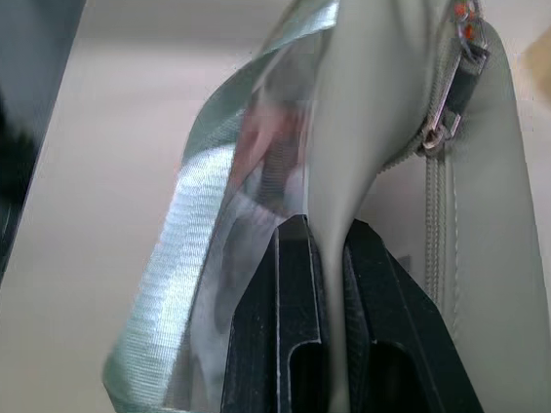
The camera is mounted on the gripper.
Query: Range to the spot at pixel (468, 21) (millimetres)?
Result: Depth: 115 mm.
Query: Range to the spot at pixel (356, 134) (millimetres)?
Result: Its depth is about 87 mm.
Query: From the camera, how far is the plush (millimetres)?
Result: This photo doesn't show any plush.
